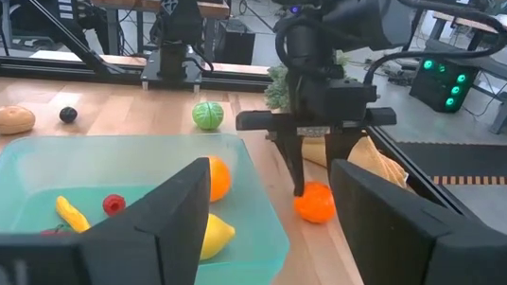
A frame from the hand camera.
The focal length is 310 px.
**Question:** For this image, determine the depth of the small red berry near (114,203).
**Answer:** Approximately 12.9 inches.

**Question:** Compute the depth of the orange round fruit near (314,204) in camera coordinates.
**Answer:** Depth: 13.9 inches.

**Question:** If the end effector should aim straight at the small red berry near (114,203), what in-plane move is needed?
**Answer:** 5.6 inches left and 5.4 inches down.

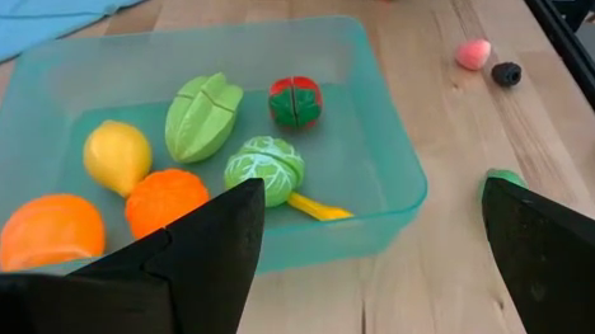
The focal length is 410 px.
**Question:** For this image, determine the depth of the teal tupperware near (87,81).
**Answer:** Approximately 13.2 inches.

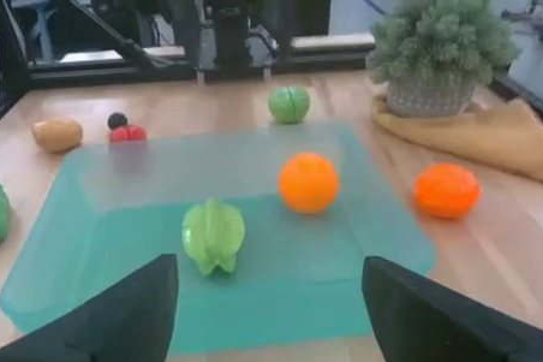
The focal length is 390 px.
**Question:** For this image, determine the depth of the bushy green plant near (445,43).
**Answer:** Approximately 15.0 inches.

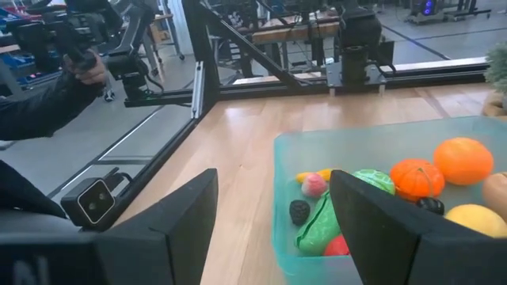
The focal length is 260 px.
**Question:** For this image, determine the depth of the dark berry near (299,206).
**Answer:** Approximately 11.1 inches.

